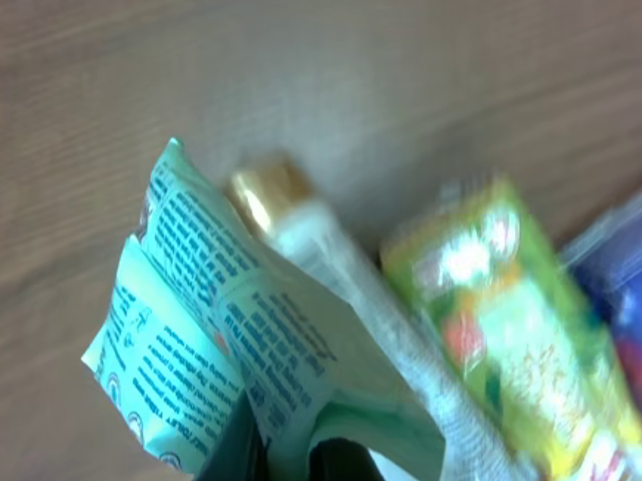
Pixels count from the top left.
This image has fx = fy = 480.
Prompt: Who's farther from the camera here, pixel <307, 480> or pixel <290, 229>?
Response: Pixel <290, 229>.

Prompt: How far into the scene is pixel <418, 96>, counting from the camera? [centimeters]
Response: 22.3 cm.

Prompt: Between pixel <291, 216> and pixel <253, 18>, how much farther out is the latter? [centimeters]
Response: 4.2 cm.

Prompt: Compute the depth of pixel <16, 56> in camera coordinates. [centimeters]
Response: 22.7 cm.

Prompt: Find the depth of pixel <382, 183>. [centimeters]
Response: 22.6 cm.

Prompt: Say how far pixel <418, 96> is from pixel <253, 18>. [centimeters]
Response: 8.6 cm.

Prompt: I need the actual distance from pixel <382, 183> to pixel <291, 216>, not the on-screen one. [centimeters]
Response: 6.2 cm.

